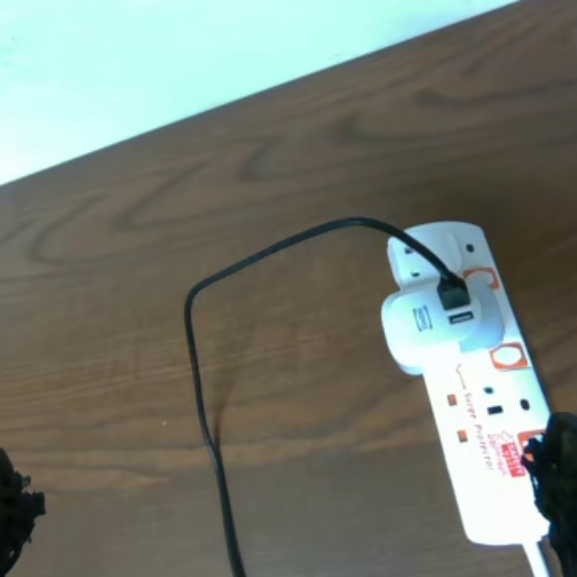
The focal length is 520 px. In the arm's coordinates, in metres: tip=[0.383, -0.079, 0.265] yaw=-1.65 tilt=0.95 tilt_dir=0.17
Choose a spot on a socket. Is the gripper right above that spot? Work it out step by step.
Socket: pixel (492, 433)
Where the gripper would land: (400, 532)
Error right in the picture ≈ 0.062 m
Error up in the picture ≈ 0.052 m
Picture right, in the arm's axes = (cos(yaw), sin(yaw)) = (cos(-1.65), sin(-1.65)) = (-0.079, -0.997)
Picture up, in the arm's axes = (-sin(yaw), cos(yaw)) = (0.997, -0.079)
Move = error right × picture right + error up × picture up = 0.062 × (-0.079, -0.997) + 0.052 × (0.997, -0.079) = (0.047, -0.066) m
Target = tip + move = (0.383, -0.079) + (0.047, -0.066) = (0.430, -0.145) m
Distance to move = √(0.047² + (-0.066)²) = 0.081 m
Lined up (within 0.02 m)? 0.081 ≥ 0.02, so no
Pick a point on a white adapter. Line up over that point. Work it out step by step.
White adapter: pixel (420, 326)
Where the gripper would land: (400, 532)
Error right in the picture ≈ 0.030 m
Error up in the picture ≈ 0.111 m
Picture right, in the arm's axes = (cos(yaw), sin(yaw)) = (cos(-1.65), sin(-1.65)) = (-0.079, -0.997)
Picture up, in the arm's axes = (-sin(yaw), cos(yaw)) = (0.997, -0.079)
Move = error right × picture right + error up × picture up = 0.030 × (-0.079, -0.997) + 0.111 × (0.997, -0.079) = (0.108, -0.039) m
Target = tip + move = (0.383, -0.079) + (0.108, -0.039) = (0.491, -0.118) m
Distance to move = √(0.108² + (-0.039)²) = 0.115 m
Already lined up (within 0.02 m)? 0.115 ≥ 0.02, so no
